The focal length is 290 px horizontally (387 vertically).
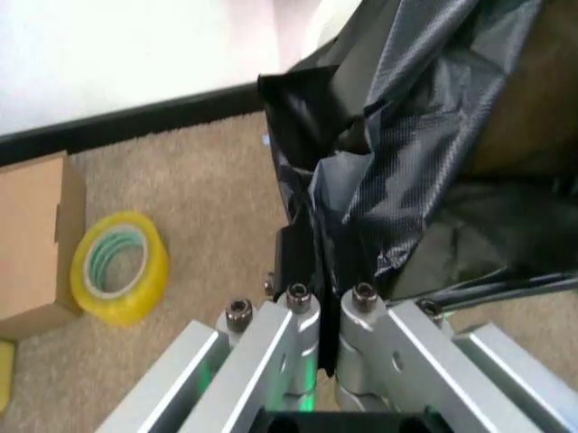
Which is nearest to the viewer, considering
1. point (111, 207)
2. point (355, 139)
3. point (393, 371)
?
point (393, 371)

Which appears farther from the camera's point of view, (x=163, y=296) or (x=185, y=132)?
(x=185, y=132)

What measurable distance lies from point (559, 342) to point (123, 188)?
70.3 centimetres

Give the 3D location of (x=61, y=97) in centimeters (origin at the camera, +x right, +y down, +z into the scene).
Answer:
(-36.2, -14.6, 46.1)

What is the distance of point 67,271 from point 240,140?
0.313 metres

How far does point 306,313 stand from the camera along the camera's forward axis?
9.1cm

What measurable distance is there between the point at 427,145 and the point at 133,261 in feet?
1.411

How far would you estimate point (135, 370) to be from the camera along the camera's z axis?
382 mm

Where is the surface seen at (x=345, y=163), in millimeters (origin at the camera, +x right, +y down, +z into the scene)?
(26, -19, 135)

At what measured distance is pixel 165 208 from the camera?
0.488 meters

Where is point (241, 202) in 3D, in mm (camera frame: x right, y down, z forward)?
(-82, -22, 509)

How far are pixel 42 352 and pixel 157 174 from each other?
0.249 m

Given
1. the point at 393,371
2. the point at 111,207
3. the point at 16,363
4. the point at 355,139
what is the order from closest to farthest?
the point at 393,371 < the point at 355,139 < the point at 16,363 < the point at 111,207

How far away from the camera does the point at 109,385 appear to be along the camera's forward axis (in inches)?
14.62

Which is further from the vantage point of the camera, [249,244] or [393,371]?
[249,244]

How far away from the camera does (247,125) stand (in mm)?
568

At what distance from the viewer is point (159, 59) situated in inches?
18.33

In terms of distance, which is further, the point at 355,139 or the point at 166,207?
the point at 166,207

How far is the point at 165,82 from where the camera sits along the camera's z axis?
0.495 metres

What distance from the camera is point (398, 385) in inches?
3.09

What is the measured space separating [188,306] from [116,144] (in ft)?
0.927

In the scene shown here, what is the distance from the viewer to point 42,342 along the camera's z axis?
1.271ft
